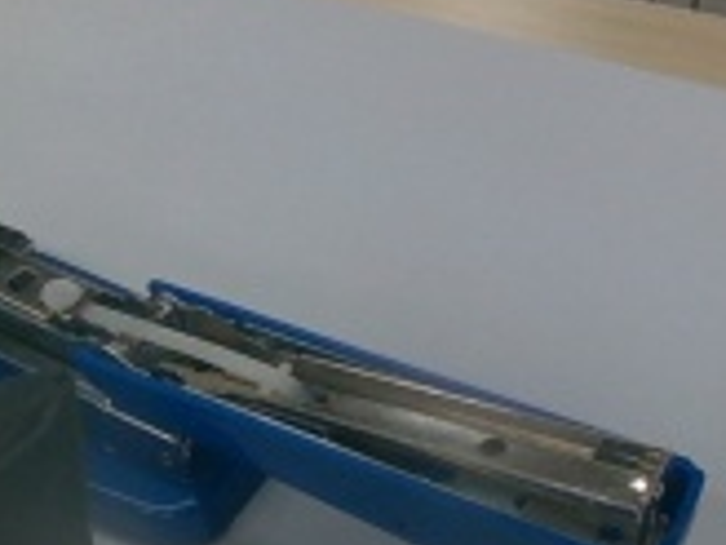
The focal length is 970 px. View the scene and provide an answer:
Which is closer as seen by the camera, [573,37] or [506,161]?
[506,161]

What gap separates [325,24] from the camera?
0.362 m

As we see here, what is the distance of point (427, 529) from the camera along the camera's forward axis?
0.156 m

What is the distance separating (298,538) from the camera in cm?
18.4

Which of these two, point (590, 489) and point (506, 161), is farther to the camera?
point (506, 161)

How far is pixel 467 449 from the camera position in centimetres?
15.2

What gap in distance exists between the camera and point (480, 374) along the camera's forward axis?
0.216 metres

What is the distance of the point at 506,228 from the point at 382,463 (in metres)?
0.118

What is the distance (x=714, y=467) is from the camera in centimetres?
19.1

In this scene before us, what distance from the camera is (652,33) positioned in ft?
1.293

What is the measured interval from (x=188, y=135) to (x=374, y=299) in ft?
0.327

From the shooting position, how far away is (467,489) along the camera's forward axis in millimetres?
148

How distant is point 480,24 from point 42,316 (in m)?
0.265

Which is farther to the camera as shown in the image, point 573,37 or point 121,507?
point 573,37

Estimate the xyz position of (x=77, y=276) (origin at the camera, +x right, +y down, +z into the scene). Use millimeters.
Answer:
(-58, 1, 203)

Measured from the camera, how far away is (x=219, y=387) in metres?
0.174

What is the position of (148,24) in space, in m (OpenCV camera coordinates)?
(-0.079, -0.091, 0.371)

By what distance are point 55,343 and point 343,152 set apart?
12.5cm

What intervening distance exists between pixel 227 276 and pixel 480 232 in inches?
2.65

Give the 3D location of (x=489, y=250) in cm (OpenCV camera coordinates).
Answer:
(3.3, -0.6, 25.2)

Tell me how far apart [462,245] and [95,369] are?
10.7 cm

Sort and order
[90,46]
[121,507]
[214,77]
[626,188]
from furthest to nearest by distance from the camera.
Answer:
[90,46]
[214,77]
[626,188]
[121,507]

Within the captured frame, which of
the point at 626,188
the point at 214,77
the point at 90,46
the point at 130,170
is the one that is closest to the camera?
the point at 626,188
